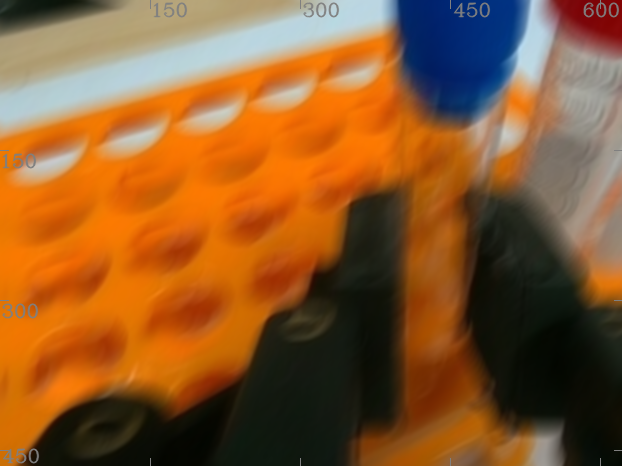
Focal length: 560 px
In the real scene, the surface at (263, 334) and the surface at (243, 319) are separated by 4.9cm, point to point.
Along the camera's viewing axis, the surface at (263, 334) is 7.1cm out.
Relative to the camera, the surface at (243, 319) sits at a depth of 11.9cm.
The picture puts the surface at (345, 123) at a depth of 15.6cm.
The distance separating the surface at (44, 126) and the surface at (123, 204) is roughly 4.3cm.
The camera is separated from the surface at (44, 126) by 16.7cm.
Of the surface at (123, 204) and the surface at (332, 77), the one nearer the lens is the surface at (123, 204).
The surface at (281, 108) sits 16.3cm from the camera.
